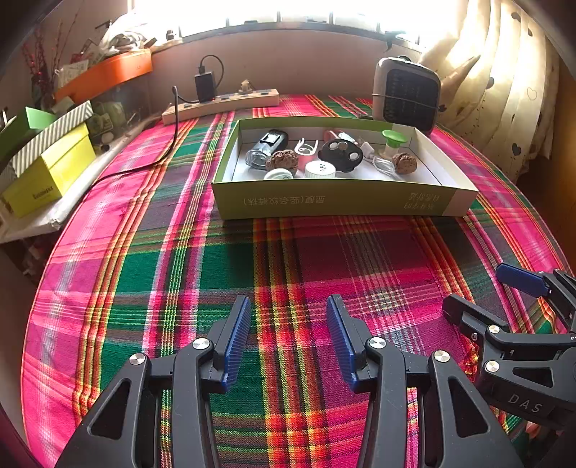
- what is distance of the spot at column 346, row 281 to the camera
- ~137 millimetres
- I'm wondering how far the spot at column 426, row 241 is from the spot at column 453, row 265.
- ~31 millimetres
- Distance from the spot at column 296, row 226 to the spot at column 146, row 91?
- ~641 millimetres
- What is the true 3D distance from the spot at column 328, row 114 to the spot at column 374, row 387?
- ~415 millimetres
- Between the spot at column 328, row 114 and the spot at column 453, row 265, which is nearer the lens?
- the spot at column 453, row 265
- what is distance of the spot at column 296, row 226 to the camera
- ~167 millimetres
